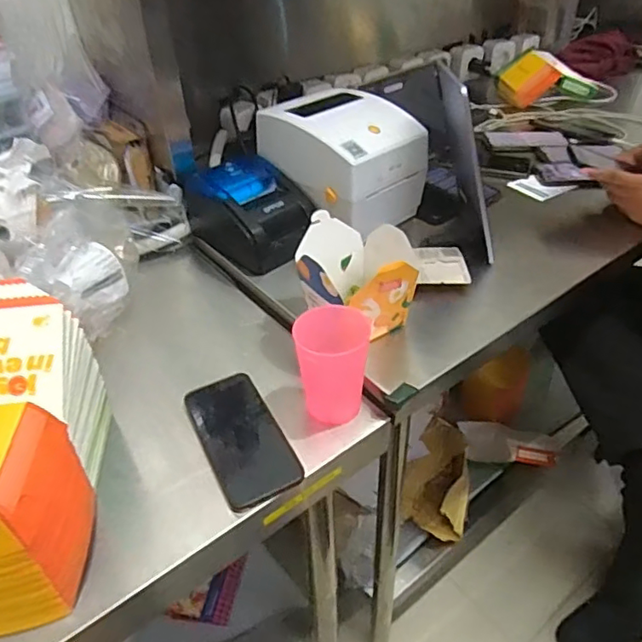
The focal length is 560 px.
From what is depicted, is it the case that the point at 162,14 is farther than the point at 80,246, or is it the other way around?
the point at 162,14

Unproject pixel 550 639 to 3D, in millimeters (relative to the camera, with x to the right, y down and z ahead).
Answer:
(472, 651, 1148)

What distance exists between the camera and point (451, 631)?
1.200 m

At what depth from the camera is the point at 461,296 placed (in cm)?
79.2

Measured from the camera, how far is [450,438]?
116.8 cm

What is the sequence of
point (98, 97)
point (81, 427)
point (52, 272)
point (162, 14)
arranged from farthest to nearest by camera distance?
point (98, 97)
point (162, 14)
point (52, 272)
point (81, 427)

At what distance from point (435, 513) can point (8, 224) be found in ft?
3.010

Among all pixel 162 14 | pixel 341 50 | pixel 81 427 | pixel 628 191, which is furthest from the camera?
pixel 341 50

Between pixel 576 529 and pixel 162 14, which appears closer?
pixel 162 14

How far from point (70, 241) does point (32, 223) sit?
0.159 ft

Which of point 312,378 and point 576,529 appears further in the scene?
point 576,529

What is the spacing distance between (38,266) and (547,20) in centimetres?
150.1

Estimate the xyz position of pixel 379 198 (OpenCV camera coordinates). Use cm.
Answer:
(8.7, -18.2, 81.8)

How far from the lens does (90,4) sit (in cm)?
86.7

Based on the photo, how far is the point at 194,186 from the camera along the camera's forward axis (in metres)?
0.862

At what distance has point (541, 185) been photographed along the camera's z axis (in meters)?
1.005

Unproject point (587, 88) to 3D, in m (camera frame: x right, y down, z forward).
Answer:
(0.619, -0.542, 1.265)

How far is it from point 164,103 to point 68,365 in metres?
0.471

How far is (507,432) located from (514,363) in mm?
183

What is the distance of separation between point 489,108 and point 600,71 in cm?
45.2

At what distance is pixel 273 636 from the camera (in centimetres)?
105.0

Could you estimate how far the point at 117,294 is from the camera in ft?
2.317

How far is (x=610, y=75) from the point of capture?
1.473m
